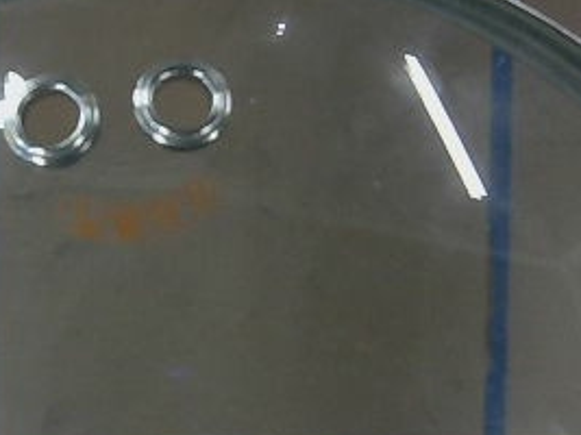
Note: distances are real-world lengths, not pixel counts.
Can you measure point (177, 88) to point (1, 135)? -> I'd say 4 centimetres.
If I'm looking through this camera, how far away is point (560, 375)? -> Approximately 44 centimetres.
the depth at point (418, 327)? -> Roughly 39 centimetres from the viewpoint.
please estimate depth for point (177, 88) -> It's about 22 centimetres away.
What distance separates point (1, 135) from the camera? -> About 21 centimetres from the camera.
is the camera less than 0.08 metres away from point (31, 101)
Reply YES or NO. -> NO
